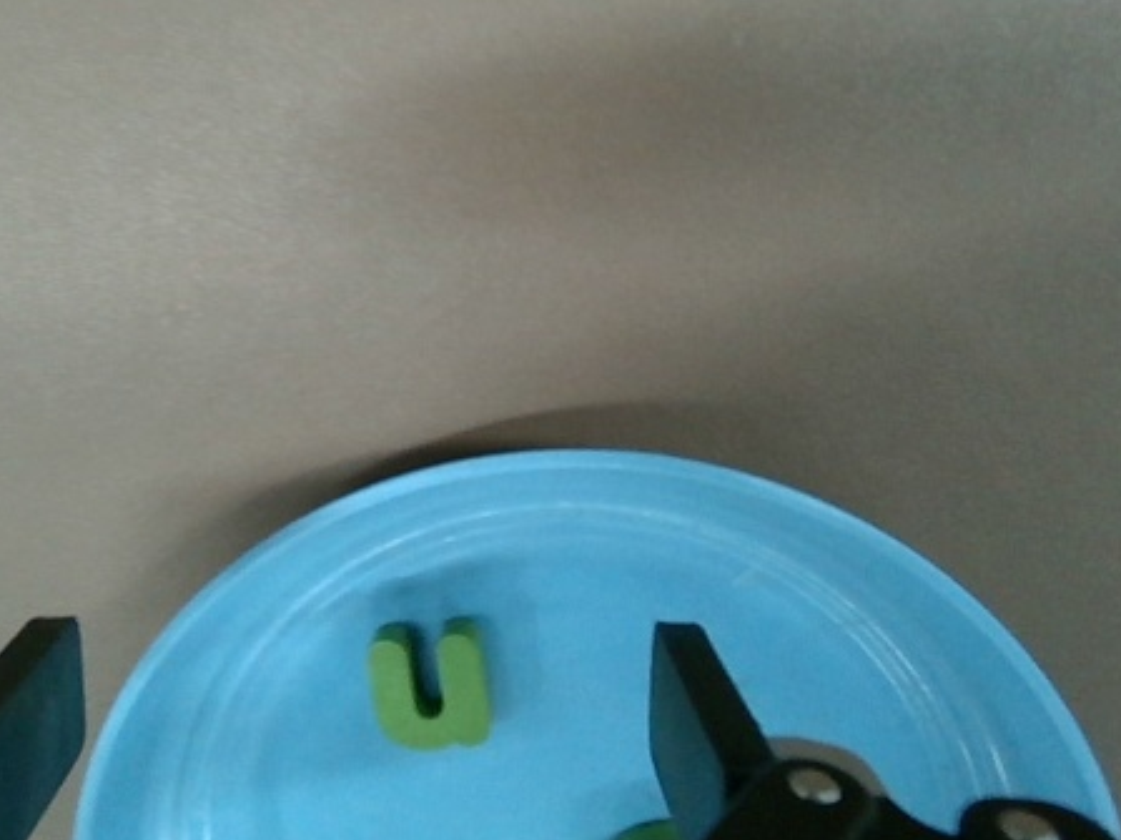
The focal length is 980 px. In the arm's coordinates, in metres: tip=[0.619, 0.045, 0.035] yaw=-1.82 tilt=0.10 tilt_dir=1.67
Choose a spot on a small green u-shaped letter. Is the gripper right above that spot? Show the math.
Small green u-shaped letter: at (415, 718)
Where the gripper would land: (391, 596)
Gap right in the picture ≈ 0.004 m
Gap up in the picture ≈ -0.022 m
Picture right, in the arm's axes = (cos(yaw), sin(yaw)) = (cos(-1.82), sin(-1.82)) = (-0.247, -0.969)
Picture up, in the arm's axes = (-sin(yaw), cos(yaw)) = (0.969, -0.247)
Move = gap right × picture right + gap up × picture up = 0.004 × (-0.247, -0.969) + (-0.022) × (0.969, -0.247) = (-0.022, 0.002) m
Target = tip + move = (0.619, 0.045) + (-0.022, 0.002) = (0.597, 0.047) m
Length of the move = √((-0.022)² + 0.002²) = 0.022 m
Lined up (within 0.02 m)? 0.022 ≥ 0.02, so no
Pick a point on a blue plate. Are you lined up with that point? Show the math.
Blue plate: at (249, 781)
Where the gripper would land: (391, 596)
Gap right in the picture ≈ -0.032 m
Gap up in the picture ≈ -0.042 m
Picture right, in the arm's axes = (cos(yaw), sin(yaw)) = (cos(-1.82), sin(-1.82)) = (-0.247, -0.969)
Picture up, in the arm's axes = (-sin(yaw), cos(yaw)) = (0.969, -0.247)
Move = gap right × picture right + gap up × picture up = -0.032 × (-0.247, -0.969) + (-0.042) × (0.969, -0.247) = (-0.033, 0.041) m
Target = tip + move = (0.619, 0.045) + (-0.033, 0.041) = (0.586, 0.086) m
Length of the move = √((-0.033)² + 0.041²) = 0.053 m
Lined up (within 0.02 m)? 0.053 ≥ 0.02, so no
